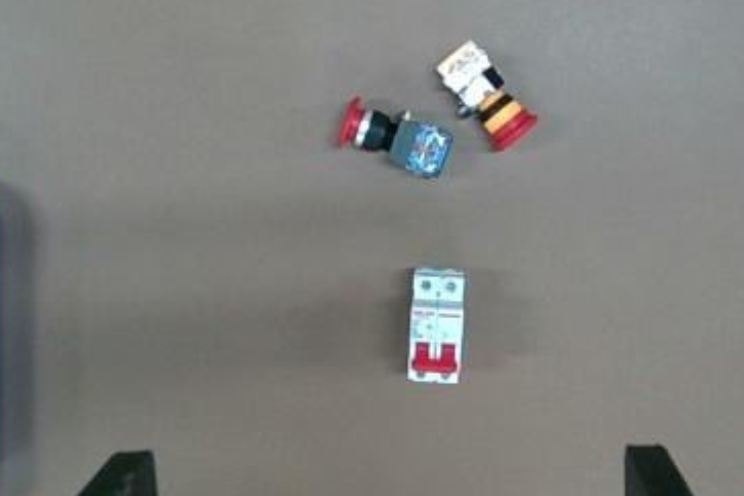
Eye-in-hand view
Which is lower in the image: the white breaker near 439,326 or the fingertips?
The fingertips.
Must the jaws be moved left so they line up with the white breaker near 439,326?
No.
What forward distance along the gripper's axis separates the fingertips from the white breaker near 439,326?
36.5 cm.
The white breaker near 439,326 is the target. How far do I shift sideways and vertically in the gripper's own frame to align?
1.2 cm to the right; 8.7 cm down.
